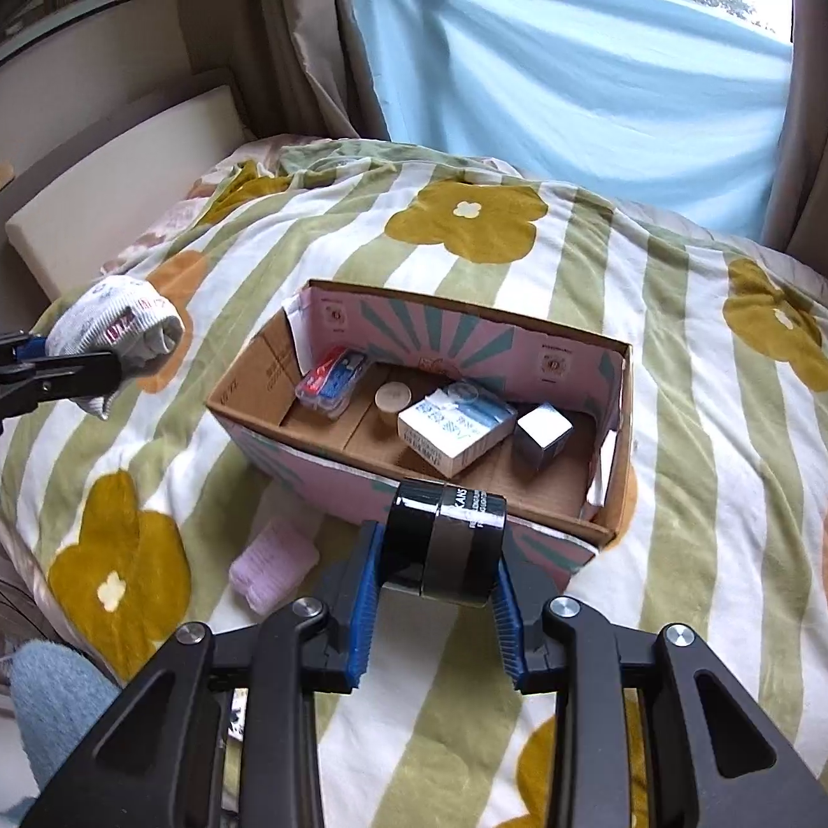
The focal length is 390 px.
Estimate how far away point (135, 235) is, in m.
0.547
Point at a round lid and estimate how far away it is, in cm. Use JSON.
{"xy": [393, 399], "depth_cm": 35.3}
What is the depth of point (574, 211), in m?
0.557
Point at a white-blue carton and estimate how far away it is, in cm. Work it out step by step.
Pixel: (457, 430)
Endpoints: (433, 392), (481, 455)
Apparent size = √((481 - 433)² + (455 - 392)²) = 79 px
Actual size ≈ 7.0 cm
Distance from the camera = focal length · actual size / apparent size = 390 · 7.0 / 79 = 34.6 cm
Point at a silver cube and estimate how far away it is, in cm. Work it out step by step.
Pixel: (543, 434)
Endpoints: (521, 456), (559, 412)
Apparent size = √((559 - 521)² + (456 - 412)²) = 58 px
Actual size ≈ 4.9 cm
Distance from the camera = focal length · actual size / apparent size = 390 · 4.9 / 58 = 32.9 cm
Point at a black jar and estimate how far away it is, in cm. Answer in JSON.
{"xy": [444, 542], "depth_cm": 10.1}
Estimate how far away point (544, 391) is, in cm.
34.7
